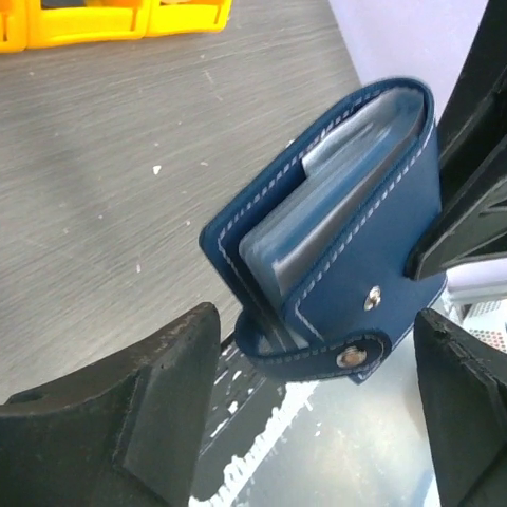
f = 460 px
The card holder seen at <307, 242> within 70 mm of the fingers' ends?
yes
